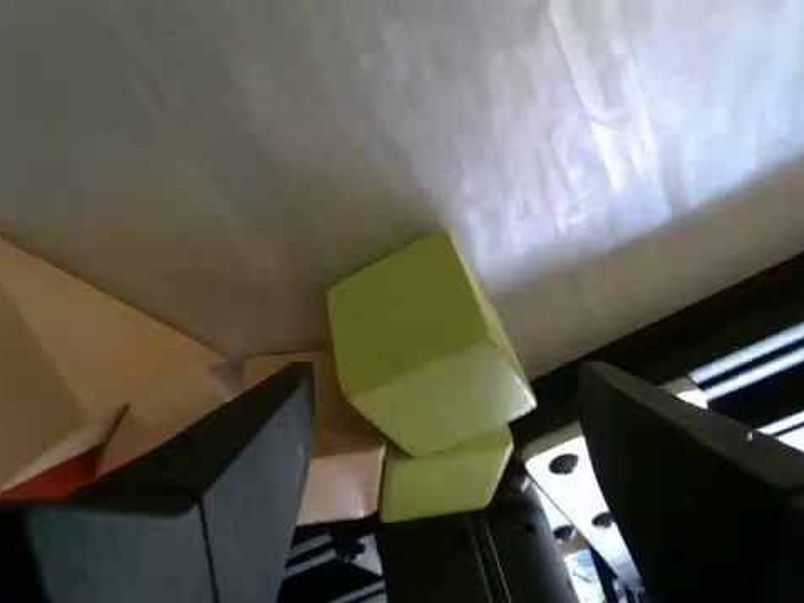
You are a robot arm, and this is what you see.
If I nudge the tan wedge located at x=30, y=342 horizontally to decrease its separation from the gripper, does it move right or left?
[a] left [b] right
[b]
To stop the tan wedge located at x=30, y=342 from being pushed sideways into the green block located at x=424, y=355, which side of the tan wedge located at x=30, y=342 should a stopper go on, left or right, as the camera sees it?
[a] right [b] left
[a]
